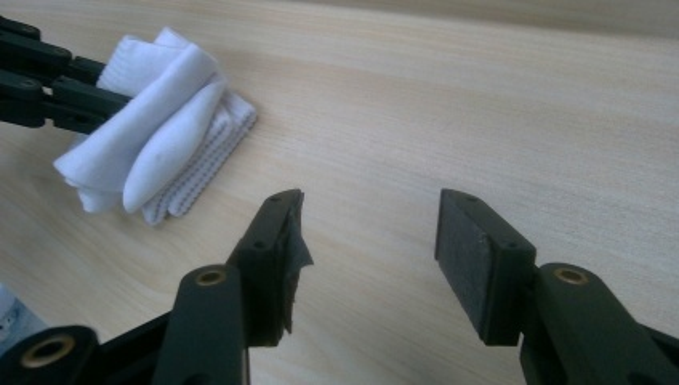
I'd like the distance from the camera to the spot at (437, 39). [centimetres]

16.4

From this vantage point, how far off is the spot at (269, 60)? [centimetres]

19.6

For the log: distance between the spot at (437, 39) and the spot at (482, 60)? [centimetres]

2.4

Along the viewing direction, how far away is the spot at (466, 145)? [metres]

0.147

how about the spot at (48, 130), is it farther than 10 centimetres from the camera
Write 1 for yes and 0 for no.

1

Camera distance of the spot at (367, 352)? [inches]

5.6

